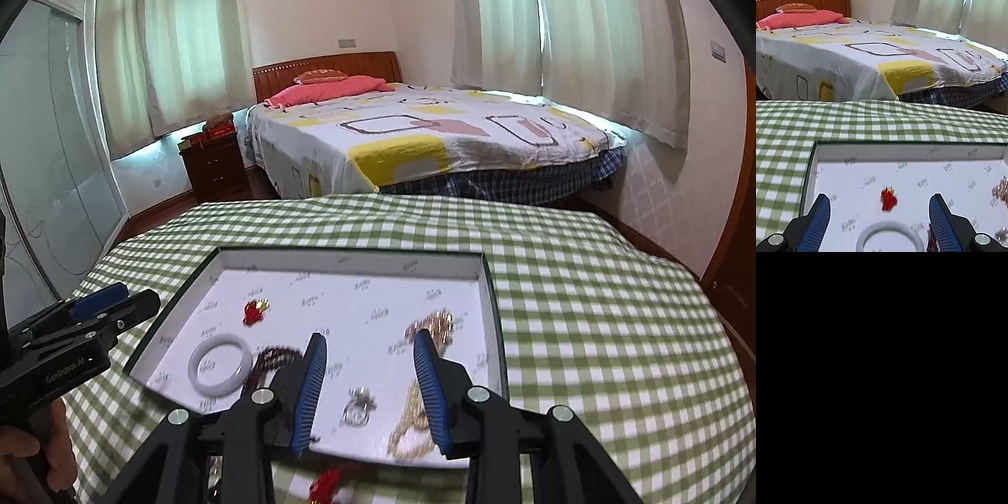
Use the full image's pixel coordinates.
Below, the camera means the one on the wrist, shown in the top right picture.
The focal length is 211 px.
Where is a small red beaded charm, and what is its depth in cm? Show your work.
Location: (888, 200)
Edge pixels: (887, 187), (890, 211)
Apparent size = √((890 − 887)² + (211 − 187)²) = 24 px
Physical size ≈ 3.0 cm
Distance from the camera = focal length × physical size ÷ apparent size = 211 × 3.0 ÷ 24 = 26.4 cm
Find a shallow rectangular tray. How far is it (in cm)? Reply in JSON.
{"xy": [907, 149], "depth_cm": 31.1}
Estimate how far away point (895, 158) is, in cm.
31.6
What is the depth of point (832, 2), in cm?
220.6
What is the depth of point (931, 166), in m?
0.315
